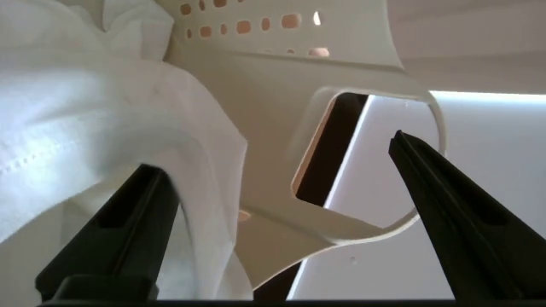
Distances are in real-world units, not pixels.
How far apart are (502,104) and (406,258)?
1.245 ft

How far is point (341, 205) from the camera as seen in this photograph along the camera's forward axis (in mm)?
674

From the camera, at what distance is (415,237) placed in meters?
0.560

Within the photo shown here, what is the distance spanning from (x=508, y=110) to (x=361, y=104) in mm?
313

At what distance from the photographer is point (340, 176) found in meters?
0.710

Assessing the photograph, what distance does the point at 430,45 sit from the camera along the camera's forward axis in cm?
58.4

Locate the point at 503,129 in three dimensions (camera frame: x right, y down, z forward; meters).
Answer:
(0.466, -0.051, 0.552)

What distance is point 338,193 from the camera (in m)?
0.693

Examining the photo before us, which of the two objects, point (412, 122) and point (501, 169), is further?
point (412, 122)

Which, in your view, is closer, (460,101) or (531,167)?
(531,167)

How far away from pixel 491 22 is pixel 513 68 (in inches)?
4.59

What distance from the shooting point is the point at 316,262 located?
2.125 feet

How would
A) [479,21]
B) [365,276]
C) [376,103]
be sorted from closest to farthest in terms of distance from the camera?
[479,21], [365,276], [376,103]

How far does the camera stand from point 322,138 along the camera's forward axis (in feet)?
2.558

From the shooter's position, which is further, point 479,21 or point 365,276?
point 365,276

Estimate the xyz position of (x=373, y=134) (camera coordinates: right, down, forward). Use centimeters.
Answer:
(25.8, -5.2, 70.9)

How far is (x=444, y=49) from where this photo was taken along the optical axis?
22.60 inches

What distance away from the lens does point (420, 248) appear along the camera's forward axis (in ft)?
1.792

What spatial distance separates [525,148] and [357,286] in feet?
1.386

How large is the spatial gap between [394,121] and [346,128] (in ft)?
0.400

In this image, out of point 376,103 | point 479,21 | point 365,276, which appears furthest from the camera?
point 376,103

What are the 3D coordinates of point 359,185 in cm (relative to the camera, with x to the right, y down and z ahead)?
(21.1, 7.5, 67.2)

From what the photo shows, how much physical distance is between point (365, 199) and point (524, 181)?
289 mm
